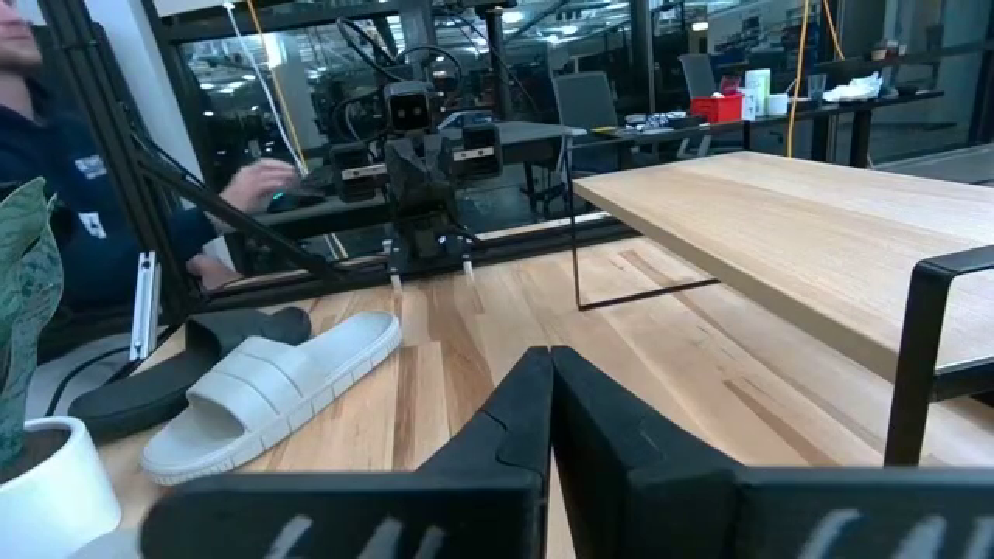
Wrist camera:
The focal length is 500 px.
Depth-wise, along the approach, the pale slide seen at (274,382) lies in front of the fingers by 0.260 m.
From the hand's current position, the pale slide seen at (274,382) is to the left.
